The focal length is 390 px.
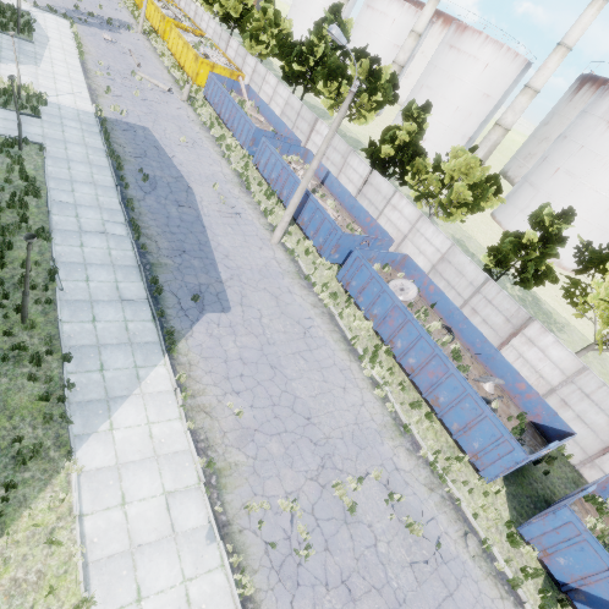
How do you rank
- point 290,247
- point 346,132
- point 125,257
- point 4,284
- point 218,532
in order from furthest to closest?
point 346,132 → point 290,247 → point 125,257 → point 4,284 → point 218,532

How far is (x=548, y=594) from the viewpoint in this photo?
13388 mm

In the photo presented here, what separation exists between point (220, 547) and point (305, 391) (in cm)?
627

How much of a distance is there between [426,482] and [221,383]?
815 centimetres

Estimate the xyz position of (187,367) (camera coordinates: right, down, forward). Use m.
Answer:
(-4.02, 2.14, 13.11)

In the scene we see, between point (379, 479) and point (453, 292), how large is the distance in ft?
46.3

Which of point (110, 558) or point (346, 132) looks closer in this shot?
point (110, 558)

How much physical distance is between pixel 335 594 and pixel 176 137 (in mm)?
26940

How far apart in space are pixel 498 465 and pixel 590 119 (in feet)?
152

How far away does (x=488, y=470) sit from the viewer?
1574 centimetres

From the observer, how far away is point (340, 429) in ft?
47.4

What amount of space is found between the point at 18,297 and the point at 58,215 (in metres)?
5.03

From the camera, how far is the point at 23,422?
372 inches

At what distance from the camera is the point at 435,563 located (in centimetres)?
1244

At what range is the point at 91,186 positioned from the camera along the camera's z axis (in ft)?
58.4

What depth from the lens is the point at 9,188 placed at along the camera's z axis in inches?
593

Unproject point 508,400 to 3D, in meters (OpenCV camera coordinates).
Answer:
(9.26, 4.38, 19.04)

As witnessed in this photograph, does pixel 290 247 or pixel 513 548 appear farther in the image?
pixel 290 247

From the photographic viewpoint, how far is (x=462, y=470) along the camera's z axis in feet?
51.4

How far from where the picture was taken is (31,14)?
31.0 m

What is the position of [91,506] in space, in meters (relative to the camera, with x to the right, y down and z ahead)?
(-5.05, 4.76, 8.94)

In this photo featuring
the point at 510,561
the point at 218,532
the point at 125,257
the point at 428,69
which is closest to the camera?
the point at 218,532

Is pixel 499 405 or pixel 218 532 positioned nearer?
pixel 218 532
